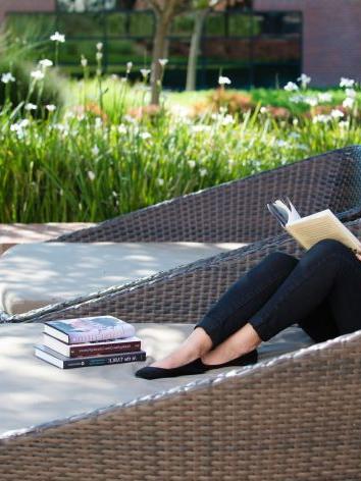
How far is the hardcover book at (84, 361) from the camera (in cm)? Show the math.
Endpoints: (34, 354), (145, 359)
True span: about 33.3 cm
Span in pixels = sqrt((145 - 34)^2 + (359 - 354)^2) = 111 px
Focal length: about 1670 px
Distance = focal length * true span / span in pixels = 1670 * 33.3 / 111 = 501.0 cm
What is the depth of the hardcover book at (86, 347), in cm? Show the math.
Endpoints: (42, 344), (141, 347)
True span: about 29.5 cm
Span in pixels = sqrt((141 - 42)^2 + (347 - 344)^2) = 99 px
Distance = focal length * true span / span in pixels = 1670 * 29.5 / 99 = 497.6 cm
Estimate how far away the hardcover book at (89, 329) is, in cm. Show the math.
Endpoints: (44, 334), (133, 325)
True span: about 27.0 cm
Span in pixels = sqrt((133 - 44)^2 + (334 - 325)^2) = 89 px
Distance = focal length * true span / span in pixels = 1670 * 27.0 / 89 = 506.6 cm
